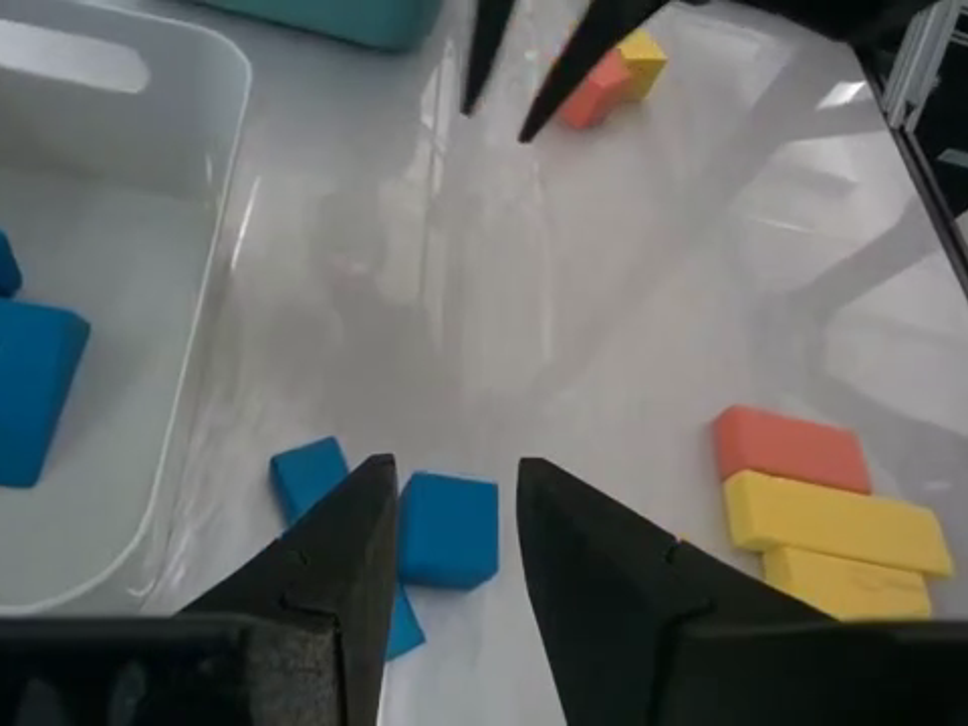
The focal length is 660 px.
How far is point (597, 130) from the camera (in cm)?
40.3
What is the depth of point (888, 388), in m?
0.351
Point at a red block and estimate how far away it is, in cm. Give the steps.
Pixel: (787, 446)
Edge pixels: (715, 440), (861, 456)
Size in pixels = √((861 − 715)² + (456 − 440)²) = 147 px
True size ≈ 6.4 cm
Distance = focal length × true size / size in pixels = 660 × 6.4 / 147 = 28.7 cm
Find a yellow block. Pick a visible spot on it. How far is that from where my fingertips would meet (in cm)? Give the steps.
Where the fingertips would meet: at (461, 483), depth ≈ 11.0 cm
Yellow block: at (787, 513), depth ≈ 27.5 cm
Ahead = object depth − fingertip depth = 27.5 − 11.0 = 16.5 cm
Right of the fingertips ≈ 15.4 cm
Down from the fingertips ≈ 4.2 cm
Total distance = √(ahead² + right² + down²) = √(16.5² + 15.4² + 4.2²) = 23.0 cm
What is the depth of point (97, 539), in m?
0.220
